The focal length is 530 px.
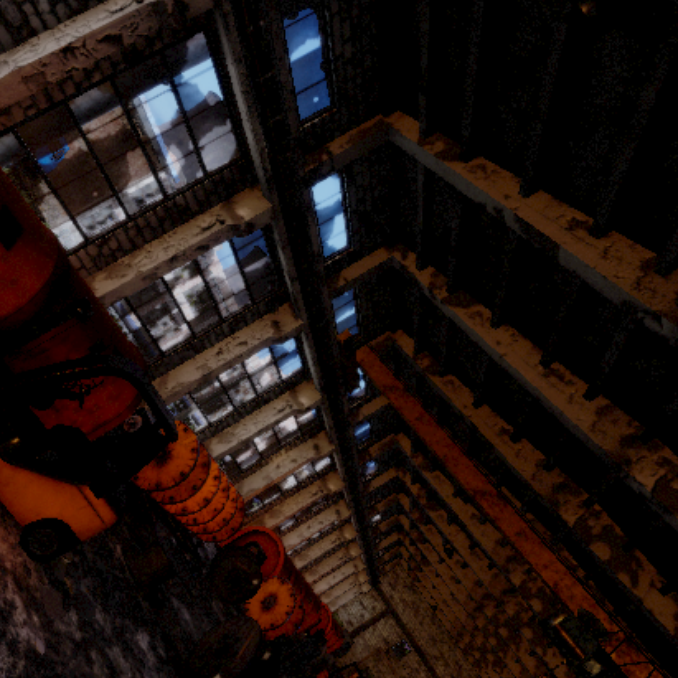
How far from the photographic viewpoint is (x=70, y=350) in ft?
25.4

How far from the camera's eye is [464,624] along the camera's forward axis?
38286mm

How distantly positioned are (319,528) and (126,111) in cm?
2529

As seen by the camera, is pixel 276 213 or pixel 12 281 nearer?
pixel 12 281

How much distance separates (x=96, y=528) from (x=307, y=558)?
2990 centimetres

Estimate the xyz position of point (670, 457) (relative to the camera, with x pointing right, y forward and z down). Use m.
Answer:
(7.36, 12.73, 2.77)

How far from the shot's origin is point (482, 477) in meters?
16.3

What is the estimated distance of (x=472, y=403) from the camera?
18.9 metres

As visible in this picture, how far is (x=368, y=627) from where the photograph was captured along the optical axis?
46.5m

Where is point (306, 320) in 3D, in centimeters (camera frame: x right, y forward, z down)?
(-108, 1629, -48)

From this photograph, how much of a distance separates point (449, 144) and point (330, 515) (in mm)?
23078

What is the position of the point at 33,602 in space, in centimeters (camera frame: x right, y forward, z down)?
(-349, 534, 302)

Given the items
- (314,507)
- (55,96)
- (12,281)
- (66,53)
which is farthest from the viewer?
(314,507)

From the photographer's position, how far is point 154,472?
1212 centimetres

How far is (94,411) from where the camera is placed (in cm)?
878

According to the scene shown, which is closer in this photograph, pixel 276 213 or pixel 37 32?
pixel 37 32

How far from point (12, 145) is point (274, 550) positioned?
16.4 meters

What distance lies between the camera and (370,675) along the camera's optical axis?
4374 centimetres

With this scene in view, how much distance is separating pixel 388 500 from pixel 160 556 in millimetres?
27629

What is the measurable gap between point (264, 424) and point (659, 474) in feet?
39.3

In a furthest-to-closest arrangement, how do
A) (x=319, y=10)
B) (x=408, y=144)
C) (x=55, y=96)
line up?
1. (x=408, y=144)
2. (x=319, y=10)
3. (x=55, y=96)

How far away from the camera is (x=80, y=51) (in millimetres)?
8694

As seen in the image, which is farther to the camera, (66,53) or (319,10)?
(319,10)
